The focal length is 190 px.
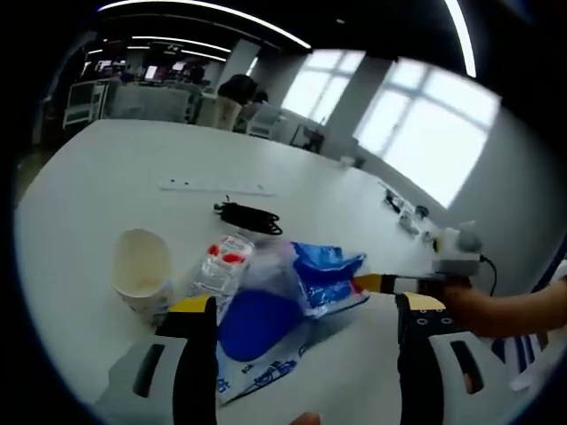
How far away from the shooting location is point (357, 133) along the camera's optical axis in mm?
2550

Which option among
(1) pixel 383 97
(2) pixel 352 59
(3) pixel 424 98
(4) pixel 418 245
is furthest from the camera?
(2) pixel 352 59

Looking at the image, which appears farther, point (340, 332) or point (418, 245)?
point (418, 245)

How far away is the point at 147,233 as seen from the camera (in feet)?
0.488

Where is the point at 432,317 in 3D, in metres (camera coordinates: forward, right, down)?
(0.061, 0.073, 0.053)

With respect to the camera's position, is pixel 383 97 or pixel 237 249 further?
pixel 383 97

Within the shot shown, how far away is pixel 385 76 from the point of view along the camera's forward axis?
2.007 m

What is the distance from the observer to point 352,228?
51.7cm

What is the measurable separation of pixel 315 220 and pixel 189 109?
2.896 metres

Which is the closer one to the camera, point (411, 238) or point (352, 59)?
point (411, 238)

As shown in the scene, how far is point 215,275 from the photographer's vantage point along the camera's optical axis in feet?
0.569

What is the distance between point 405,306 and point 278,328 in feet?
0.532

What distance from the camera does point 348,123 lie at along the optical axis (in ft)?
8.722

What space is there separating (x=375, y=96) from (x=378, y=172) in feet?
3.999

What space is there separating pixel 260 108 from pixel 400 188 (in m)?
2.261

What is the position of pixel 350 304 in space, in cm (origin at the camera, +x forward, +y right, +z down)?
(21.3, 8.4, 11.9)

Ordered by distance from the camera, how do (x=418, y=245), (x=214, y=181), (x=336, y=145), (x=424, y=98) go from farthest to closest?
(x=424, y=98), (x=336, y=145), (x=418, y=245), (x=214, y=181)

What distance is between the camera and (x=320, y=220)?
481 mm

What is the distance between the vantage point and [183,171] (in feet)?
1.374

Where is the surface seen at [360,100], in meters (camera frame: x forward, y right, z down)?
(2.428, 1.177, -1.800)

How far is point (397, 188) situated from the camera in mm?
2089

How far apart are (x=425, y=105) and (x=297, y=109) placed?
2675 millimetres

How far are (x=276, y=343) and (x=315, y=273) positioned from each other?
9.8 cm
